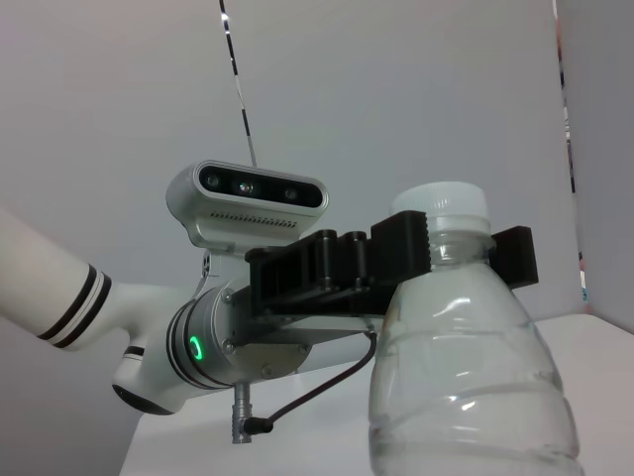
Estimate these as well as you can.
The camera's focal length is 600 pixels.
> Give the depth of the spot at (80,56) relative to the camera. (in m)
Estimated at 0.700m.
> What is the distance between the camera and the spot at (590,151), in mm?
It's roughly 736mm from the lens.
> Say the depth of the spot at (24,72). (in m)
Around 0.695m.
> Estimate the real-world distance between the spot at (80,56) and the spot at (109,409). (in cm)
Looks like 43.3cm.
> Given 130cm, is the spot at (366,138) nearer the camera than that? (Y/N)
Y
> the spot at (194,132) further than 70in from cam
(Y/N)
N
